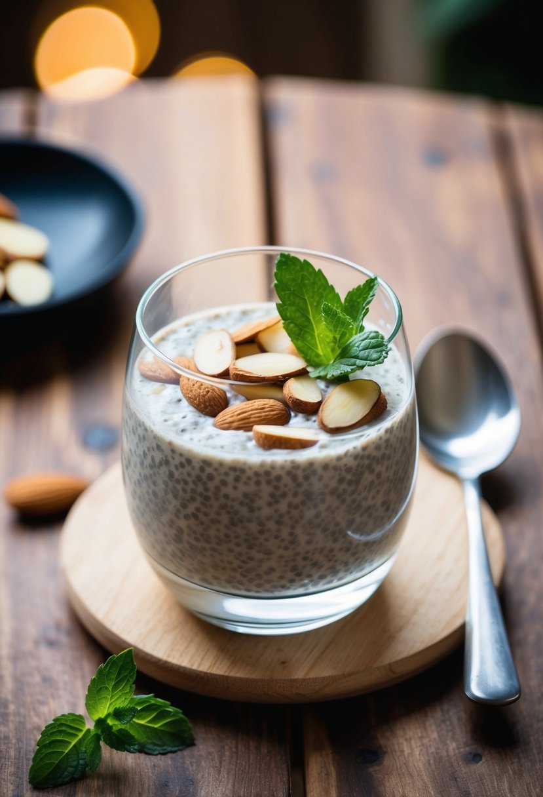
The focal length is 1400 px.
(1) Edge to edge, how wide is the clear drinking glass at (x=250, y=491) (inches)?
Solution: 3.4 inches
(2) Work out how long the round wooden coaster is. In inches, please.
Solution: 5.2 inches
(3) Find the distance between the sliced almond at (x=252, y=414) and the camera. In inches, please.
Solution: 15.2 inches
